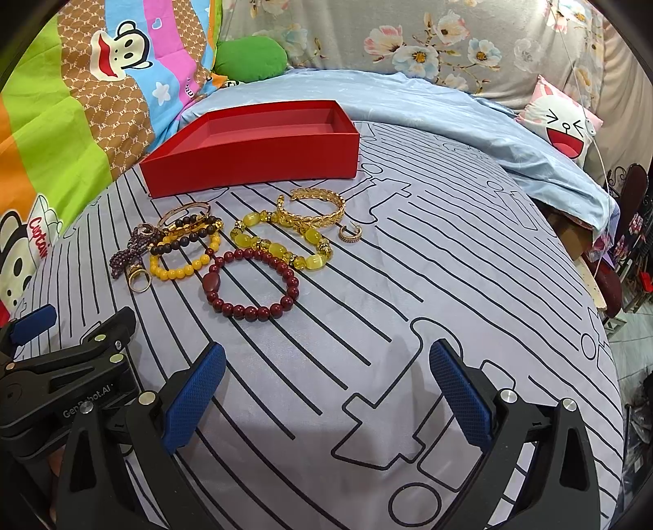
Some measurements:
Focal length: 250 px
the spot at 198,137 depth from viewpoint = 343 mm.
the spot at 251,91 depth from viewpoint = 561 mm.
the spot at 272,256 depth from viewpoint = 174 mm.
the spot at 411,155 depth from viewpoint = 312 mm.
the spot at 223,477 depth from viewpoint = 82 mm.
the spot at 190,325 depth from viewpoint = 139 mm.
